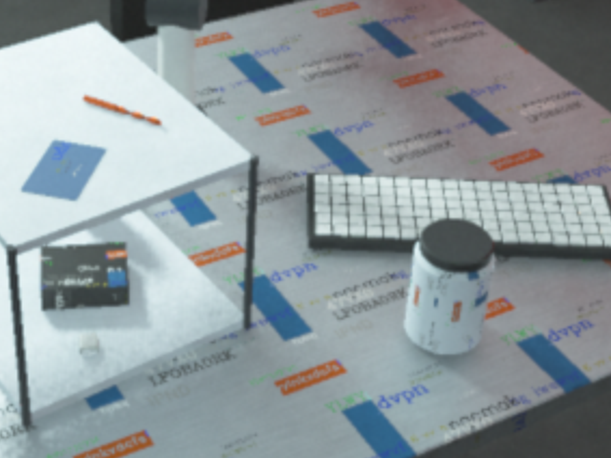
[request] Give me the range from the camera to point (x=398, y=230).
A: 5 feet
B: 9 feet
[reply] A
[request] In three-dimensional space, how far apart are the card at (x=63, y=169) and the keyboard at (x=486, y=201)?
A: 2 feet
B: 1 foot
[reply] A
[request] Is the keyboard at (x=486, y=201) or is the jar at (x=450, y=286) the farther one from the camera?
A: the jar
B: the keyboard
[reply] B
